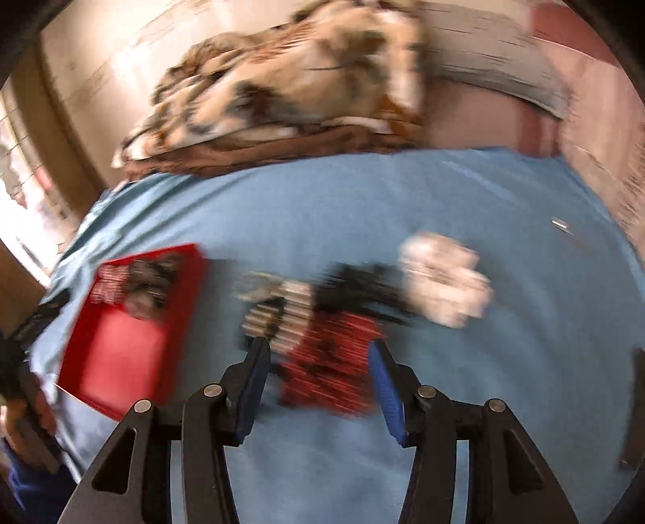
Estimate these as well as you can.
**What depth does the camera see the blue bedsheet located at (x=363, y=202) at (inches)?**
Around 13.2 in

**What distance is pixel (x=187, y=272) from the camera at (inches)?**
Around 10.4 in

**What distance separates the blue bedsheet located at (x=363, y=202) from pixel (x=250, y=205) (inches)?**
Around 7.1 in

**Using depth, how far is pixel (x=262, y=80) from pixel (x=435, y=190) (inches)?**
Around 14.0 in

